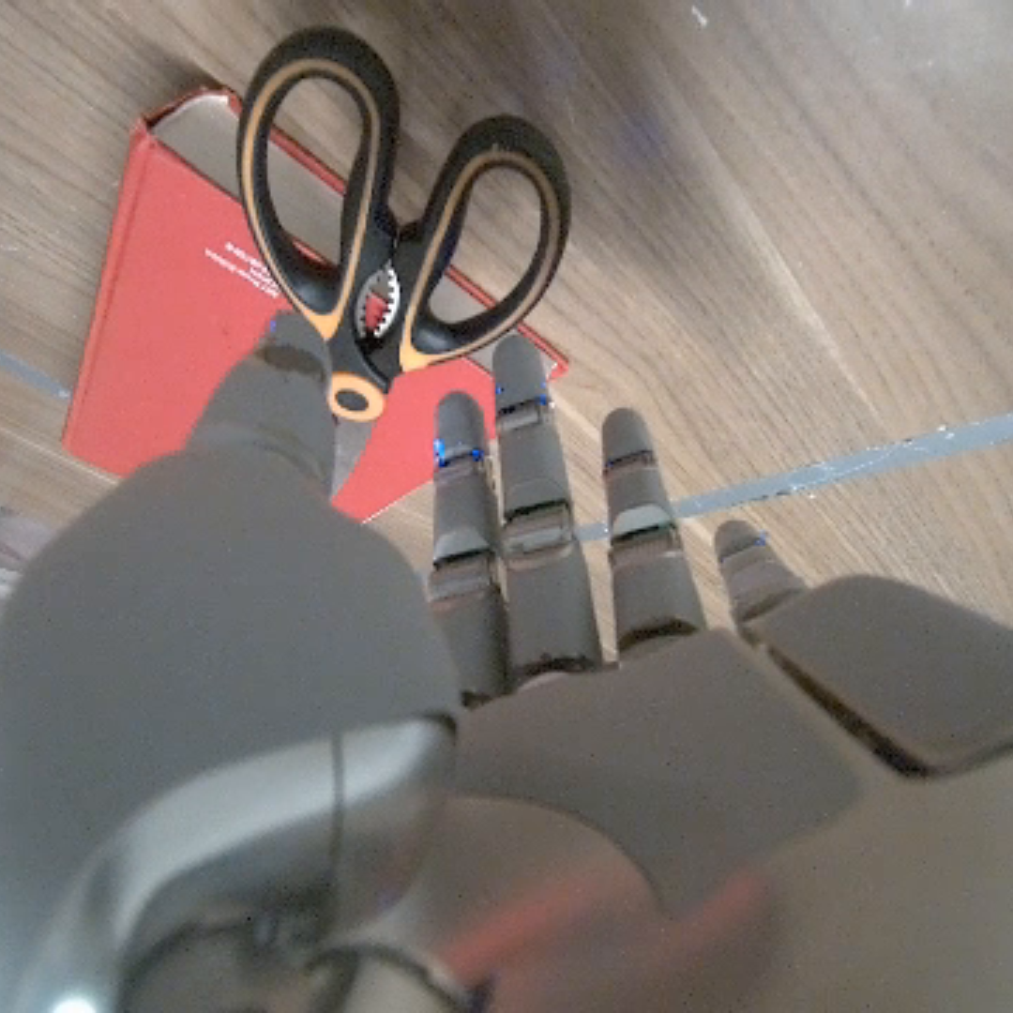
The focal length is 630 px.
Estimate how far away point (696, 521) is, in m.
0.36
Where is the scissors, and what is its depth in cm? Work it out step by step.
Location: (355, 296)
Edge pixels: (265, 257), (540, 134)
Apparent size = sqrt((540 - 265)**2 + (257 - 134)**2) = 301 px
True size ~ 8.6 cm
Depth = focal length * true size / apparent size = 630 * 8.6 / 301 = 18.0 cm
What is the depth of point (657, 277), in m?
0.23
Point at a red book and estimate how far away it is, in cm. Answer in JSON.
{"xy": [187, 296], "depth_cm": 23.8}
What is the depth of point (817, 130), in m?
0.18
